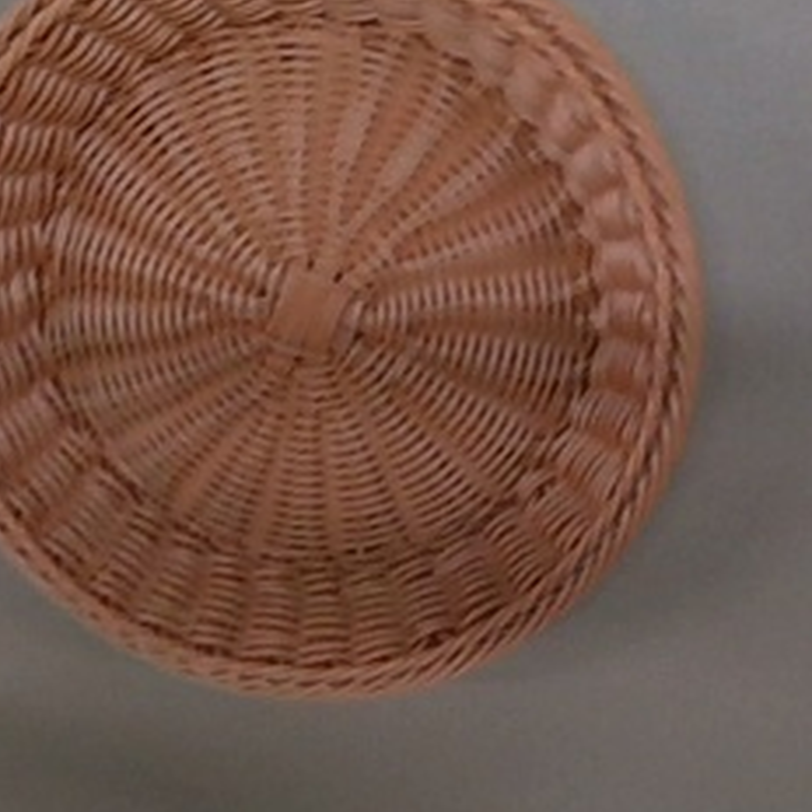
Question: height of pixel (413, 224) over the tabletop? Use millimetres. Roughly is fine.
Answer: approx. 19 millimetres

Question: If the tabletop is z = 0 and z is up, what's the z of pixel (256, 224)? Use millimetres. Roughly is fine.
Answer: approx. 16 millimetres

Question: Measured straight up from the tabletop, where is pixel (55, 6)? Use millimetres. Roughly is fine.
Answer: approx. 61 millimetres

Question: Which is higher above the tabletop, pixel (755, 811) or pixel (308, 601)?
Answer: pixel (308, 601)

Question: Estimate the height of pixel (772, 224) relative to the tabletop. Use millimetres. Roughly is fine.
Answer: approx. 0 millimetres

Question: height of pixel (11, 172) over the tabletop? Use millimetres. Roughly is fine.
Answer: approx. 33 millimetres

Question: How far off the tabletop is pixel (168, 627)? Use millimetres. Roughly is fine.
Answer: approx. 47 millimetres

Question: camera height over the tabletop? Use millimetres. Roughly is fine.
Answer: approx. 541 millimetres

